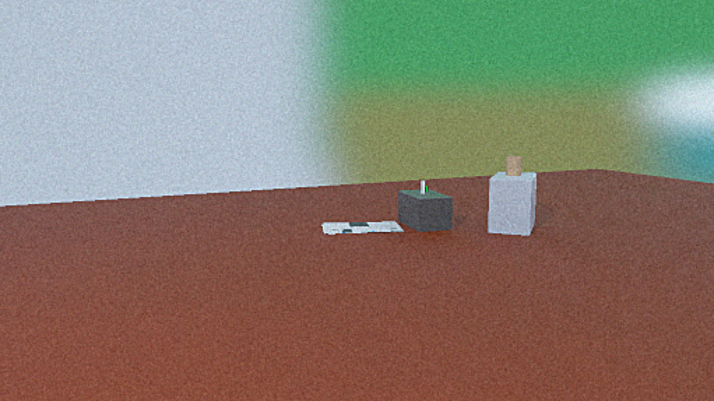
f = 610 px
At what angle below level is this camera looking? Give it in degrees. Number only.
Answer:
9
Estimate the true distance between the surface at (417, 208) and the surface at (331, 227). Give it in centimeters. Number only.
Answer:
10
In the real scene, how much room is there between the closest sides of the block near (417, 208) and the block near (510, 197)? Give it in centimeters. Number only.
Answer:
4
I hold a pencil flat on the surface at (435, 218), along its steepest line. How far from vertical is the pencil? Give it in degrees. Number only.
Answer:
0
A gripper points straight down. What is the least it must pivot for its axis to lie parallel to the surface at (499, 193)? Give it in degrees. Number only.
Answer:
0
